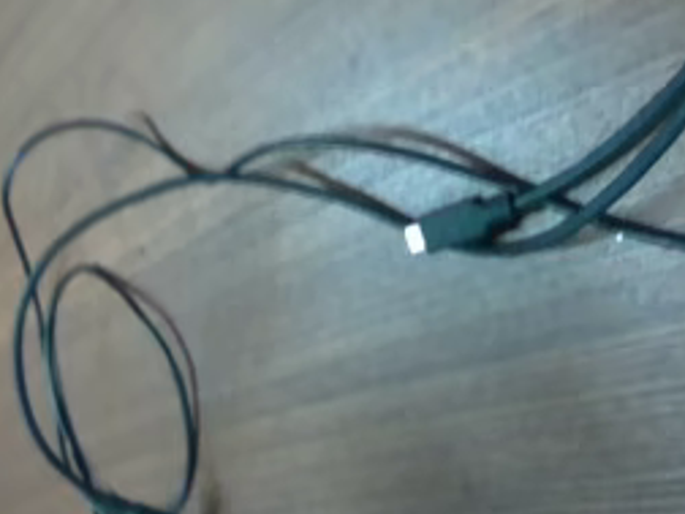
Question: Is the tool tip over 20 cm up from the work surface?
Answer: No.

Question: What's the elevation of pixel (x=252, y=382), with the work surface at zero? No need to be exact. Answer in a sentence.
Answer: Measured up from the work surface, pixel (x=252, y=382) is at 0 cm.

